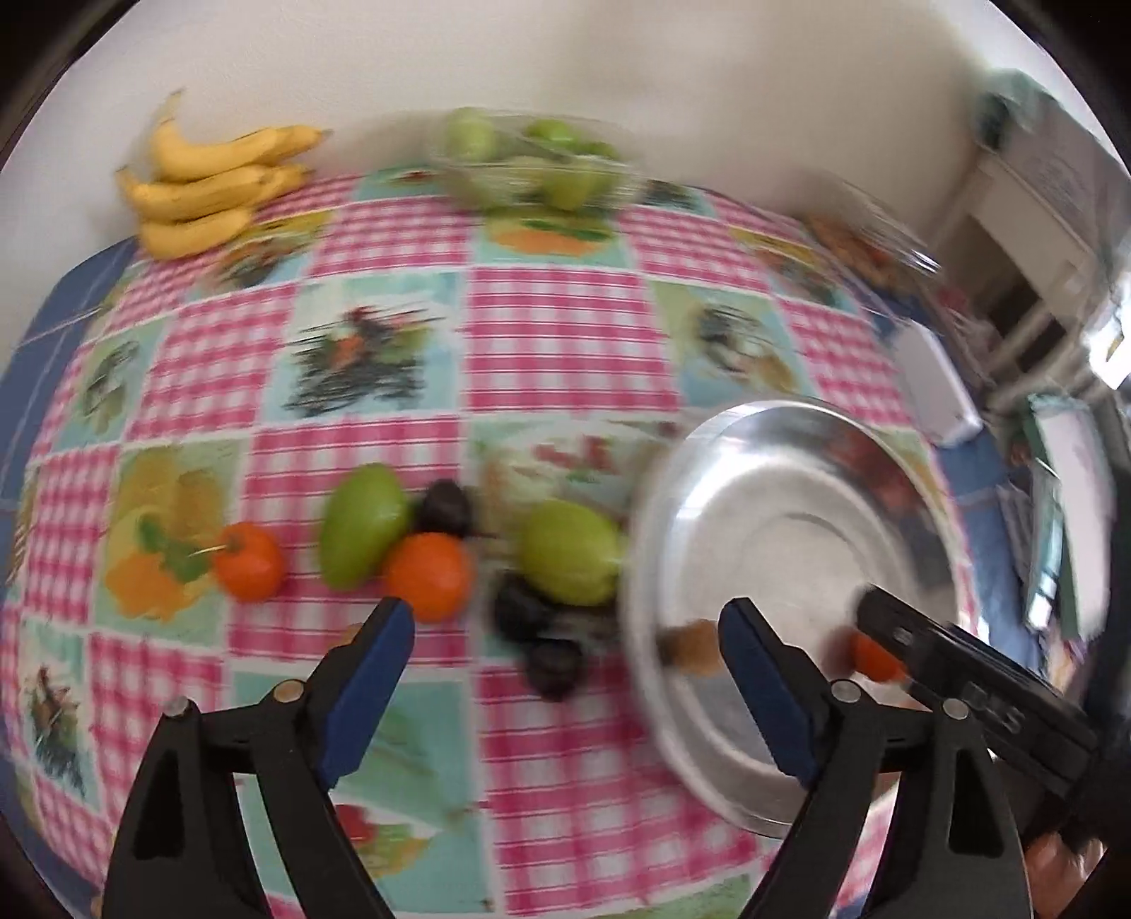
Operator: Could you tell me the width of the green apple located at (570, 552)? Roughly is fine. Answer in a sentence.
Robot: The physical width of the green apple located at (570, 552) comes out to 0.04m.
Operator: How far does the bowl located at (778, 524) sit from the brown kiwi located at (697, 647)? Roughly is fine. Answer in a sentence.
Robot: Going straight from the brown kiwi located at (697, 647) to the bowl located at (778, 524) covers 0.10m.
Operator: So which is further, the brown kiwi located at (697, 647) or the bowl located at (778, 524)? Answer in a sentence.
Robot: For the brown kiwi located at (697, 647) versus the bowl located at (778, 524), the deeper object is the bowl.
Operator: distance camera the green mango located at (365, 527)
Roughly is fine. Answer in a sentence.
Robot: Looking through the camera, the green mango located at (365, 527) is about 0.16m away.
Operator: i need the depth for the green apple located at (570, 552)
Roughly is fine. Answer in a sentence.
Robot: From the viewpoint of this photo, the green apple located at (570, 552) is 0.16m away.
